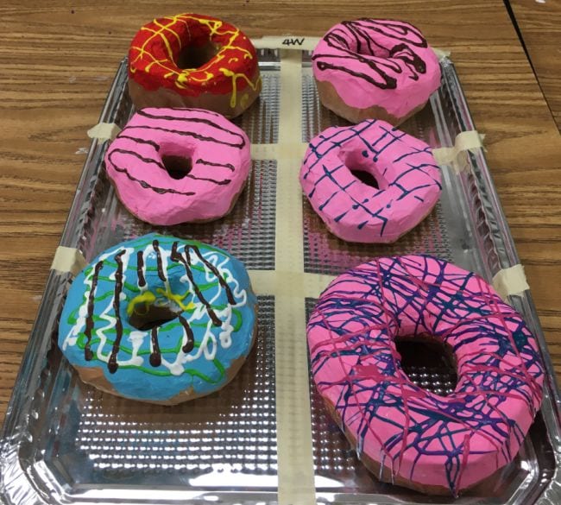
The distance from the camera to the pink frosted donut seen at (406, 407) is 20.8 in.
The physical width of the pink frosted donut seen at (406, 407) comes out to 6.2 in.
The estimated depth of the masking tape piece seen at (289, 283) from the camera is 25.0 in.
